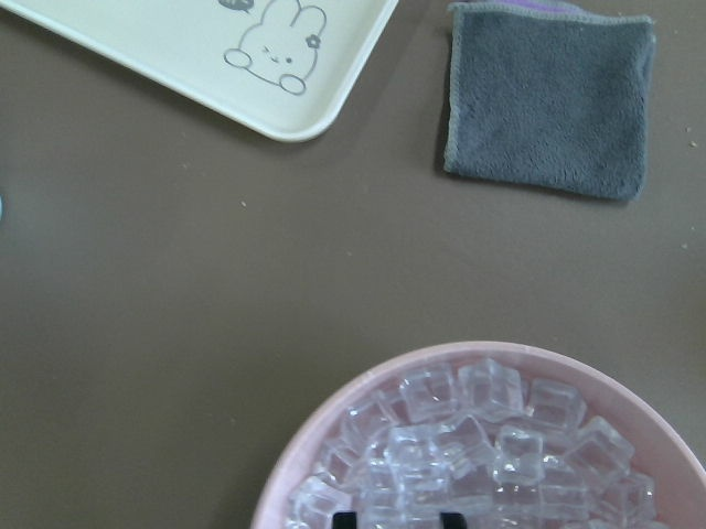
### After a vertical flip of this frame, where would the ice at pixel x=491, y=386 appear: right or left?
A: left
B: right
B

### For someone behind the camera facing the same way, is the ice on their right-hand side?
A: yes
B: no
A

